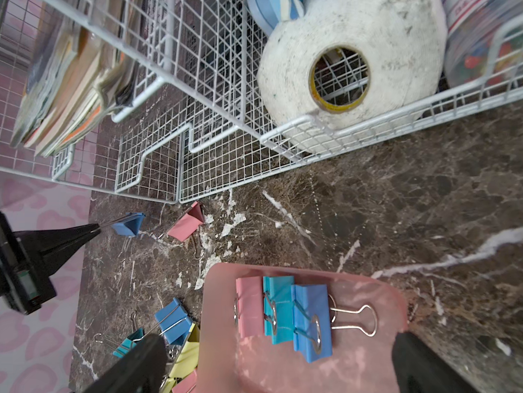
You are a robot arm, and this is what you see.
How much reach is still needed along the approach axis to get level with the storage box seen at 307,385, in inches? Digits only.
2.4
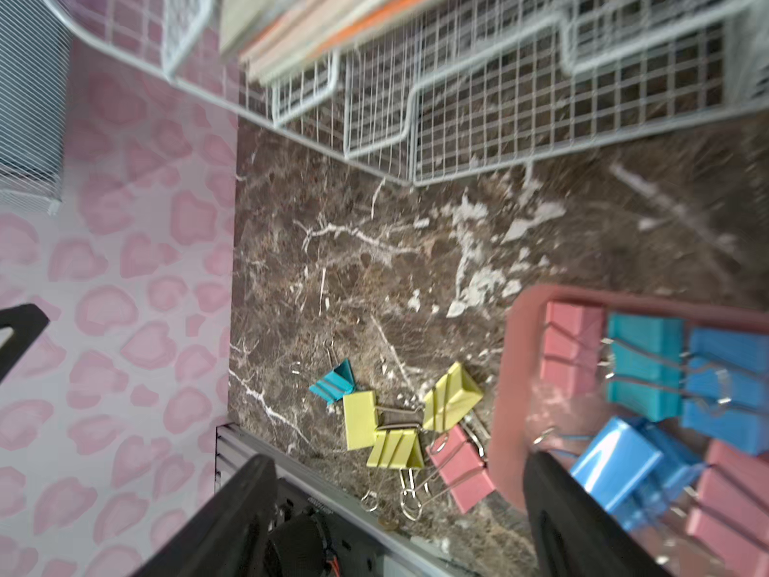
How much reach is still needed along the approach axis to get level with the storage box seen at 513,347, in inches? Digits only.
5.4
